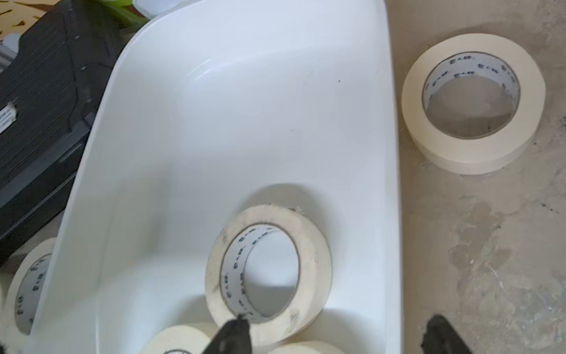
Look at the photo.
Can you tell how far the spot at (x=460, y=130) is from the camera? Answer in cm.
About 30.8 centimetres.
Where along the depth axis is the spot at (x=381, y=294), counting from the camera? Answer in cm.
About 30.3 centimetres.
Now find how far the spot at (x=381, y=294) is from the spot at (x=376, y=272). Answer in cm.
About 1.7 centimetres.
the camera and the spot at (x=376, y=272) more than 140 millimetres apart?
Yes.
